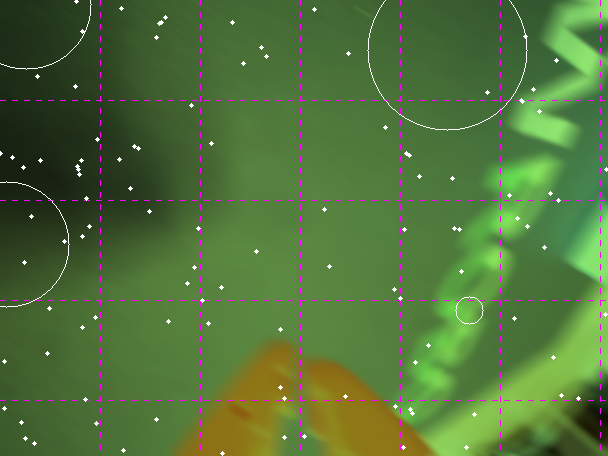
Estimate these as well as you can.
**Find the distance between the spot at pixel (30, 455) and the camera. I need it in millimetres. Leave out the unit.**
122

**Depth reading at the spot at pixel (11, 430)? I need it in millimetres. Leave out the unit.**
113

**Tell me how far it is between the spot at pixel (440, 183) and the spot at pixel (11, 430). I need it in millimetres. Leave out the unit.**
265

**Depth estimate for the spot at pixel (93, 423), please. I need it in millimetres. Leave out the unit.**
133

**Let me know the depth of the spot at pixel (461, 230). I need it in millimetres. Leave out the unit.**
228

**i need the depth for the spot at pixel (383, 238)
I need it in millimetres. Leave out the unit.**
186

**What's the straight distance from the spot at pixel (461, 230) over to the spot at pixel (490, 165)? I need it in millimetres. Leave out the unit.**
51

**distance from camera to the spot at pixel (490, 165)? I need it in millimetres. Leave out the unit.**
210

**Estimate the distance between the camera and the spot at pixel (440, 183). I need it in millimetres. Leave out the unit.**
191

